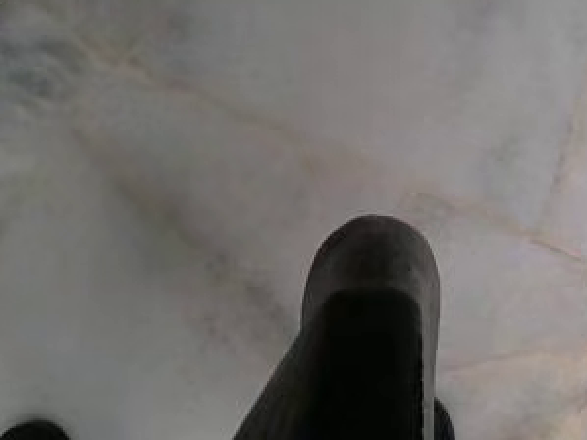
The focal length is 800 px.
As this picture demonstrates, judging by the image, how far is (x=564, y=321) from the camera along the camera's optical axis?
0.60 meters

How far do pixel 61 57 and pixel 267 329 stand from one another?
295 millimetres

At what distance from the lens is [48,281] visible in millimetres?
697

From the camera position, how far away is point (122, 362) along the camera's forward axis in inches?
26.58

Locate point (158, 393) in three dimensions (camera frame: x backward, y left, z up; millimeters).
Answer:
(-666, 107, -140)

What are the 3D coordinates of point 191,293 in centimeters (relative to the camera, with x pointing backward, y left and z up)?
(-67.0, 8.1, -6.0)

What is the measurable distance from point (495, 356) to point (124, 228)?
1.056 feet

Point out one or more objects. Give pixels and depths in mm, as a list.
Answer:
- floor (383, 46): 661 mm

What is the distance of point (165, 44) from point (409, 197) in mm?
246

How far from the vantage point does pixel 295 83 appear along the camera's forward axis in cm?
67.2

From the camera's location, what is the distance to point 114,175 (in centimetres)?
69.6

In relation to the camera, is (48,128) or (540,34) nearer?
(540,34)

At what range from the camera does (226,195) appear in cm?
67.3

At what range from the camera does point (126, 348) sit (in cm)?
67.6

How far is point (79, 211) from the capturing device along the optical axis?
0.70 meters

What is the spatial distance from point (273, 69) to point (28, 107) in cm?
21.4

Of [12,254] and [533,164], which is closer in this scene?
[533,164]
